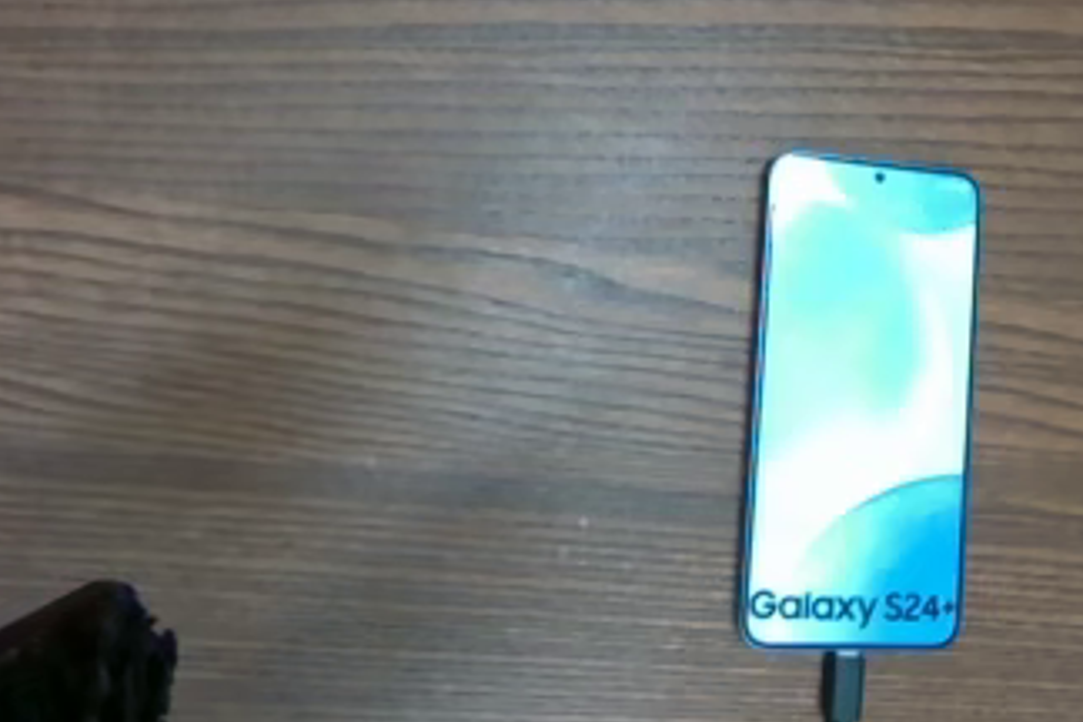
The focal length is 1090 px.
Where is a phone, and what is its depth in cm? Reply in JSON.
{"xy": [854, 566], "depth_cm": 34.7}
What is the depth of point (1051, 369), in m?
0.379
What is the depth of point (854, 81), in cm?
36.8
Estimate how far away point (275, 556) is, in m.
0.312
